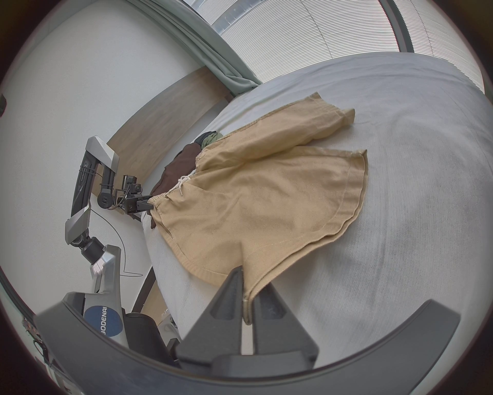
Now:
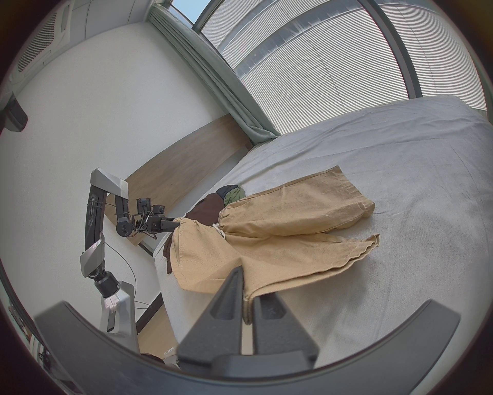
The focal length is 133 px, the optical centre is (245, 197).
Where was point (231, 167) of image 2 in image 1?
[210, 120]
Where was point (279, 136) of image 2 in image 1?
[260, 84]
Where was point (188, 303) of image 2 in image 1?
[168, 248]
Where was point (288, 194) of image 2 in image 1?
[264, 123]
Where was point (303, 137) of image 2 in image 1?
[285, 80]
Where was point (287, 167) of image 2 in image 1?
[265, 105]
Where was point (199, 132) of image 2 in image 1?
[173, 87]
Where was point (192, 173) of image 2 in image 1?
[170, 130]
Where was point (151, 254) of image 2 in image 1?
[139, 219]
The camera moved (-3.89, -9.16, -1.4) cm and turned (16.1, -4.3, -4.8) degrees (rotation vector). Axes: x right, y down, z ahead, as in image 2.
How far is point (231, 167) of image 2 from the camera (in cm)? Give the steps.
In image 1: (210, 120)
Lens distortion: too large to triangulate
Depth ≈ 129.6 cm
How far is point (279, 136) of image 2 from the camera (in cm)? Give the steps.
In image 1: (260, 84)
Lens distortion: too large to triangulate
Depth ≈ 124.9 cm
